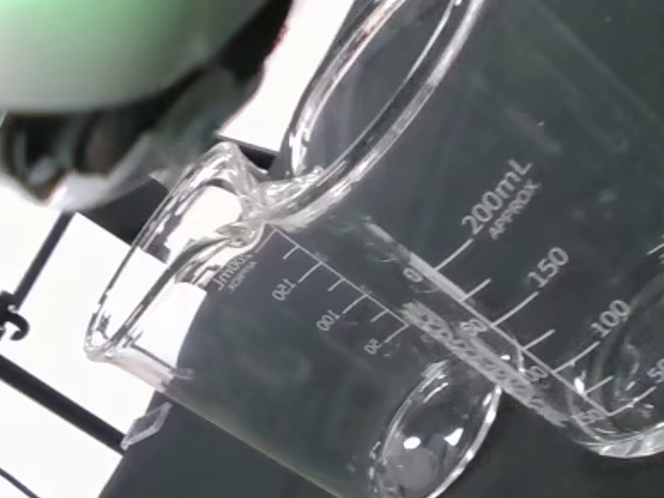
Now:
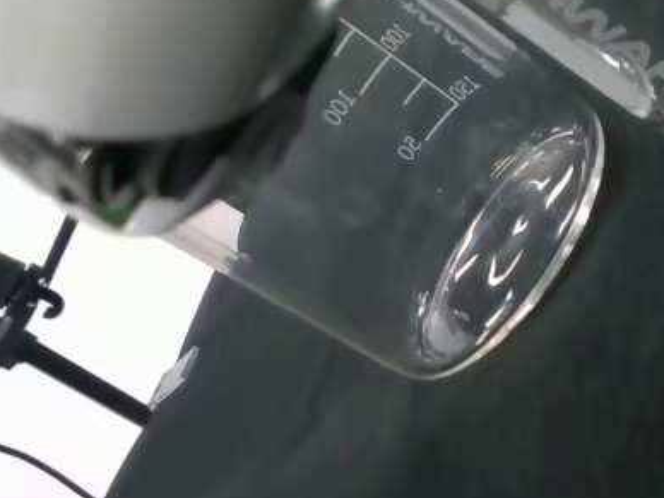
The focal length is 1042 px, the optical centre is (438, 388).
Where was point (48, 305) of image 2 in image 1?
[16, 329]
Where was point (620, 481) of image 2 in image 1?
out of view
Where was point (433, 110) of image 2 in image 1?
[391, 330]
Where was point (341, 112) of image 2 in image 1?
[329, 327]
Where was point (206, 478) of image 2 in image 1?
out of view
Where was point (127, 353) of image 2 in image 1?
[65, 352]
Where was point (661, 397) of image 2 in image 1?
out of view
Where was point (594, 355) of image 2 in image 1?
out of view
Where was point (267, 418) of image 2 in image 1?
out of view
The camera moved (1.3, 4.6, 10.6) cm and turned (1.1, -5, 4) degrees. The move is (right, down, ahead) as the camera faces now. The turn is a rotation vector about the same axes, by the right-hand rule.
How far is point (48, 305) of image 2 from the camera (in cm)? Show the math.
Same point in image 1: (16, 329)
Lens distortion: small
Corrected for the turn = (16, 329) rotated by (-1.1, 5, -4) degrees = (116, 376)
Disparity in y = 376 - 305 = 71 px
Pixels from centre = 376 - 388 = -12 px
Depth = (focal length * move down - pixels from centre * move ahead) / disparity = (1042 * 4.6 - (-12) * 10.6) / 71 = (4793.2 - (-127.2)) / 71 = 4920.4 / 71 = 69.3 cm
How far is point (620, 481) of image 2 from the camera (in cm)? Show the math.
Same point in image 1: out of view, so can't triangulate
Depth by eye: about 13.0 cm
